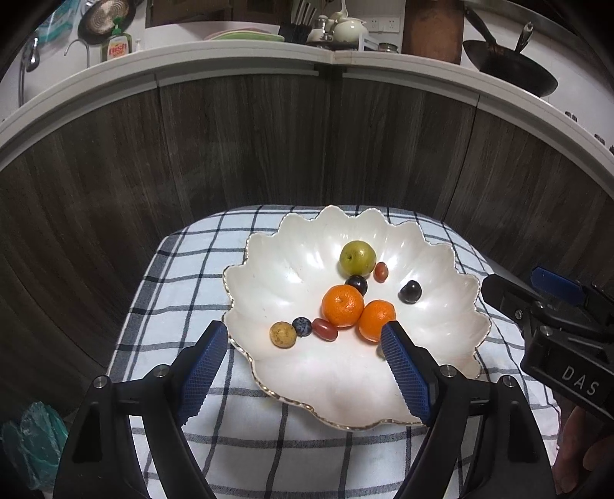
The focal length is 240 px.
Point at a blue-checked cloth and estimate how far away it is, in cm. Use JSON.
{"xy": [254, 446], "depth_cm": 16.1}
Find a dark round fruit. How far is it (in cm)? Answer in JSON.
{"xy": [410, 293], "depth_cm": 27.4}
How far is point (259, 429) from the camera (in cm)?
17.5
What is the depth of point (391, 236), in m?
0.320
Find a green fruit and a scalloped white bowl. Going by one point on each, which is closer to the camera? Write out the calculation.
Green fruit: pixel (357, 258), depth ≈ 28.6 cm
Scalloped white bowl: pixel (340, 380), depth ≈ 20.9 cm
Comparison: 20.9 < 28.6
Closer to the camera: scalloped white bowl
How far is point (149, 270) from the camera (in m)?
0.302
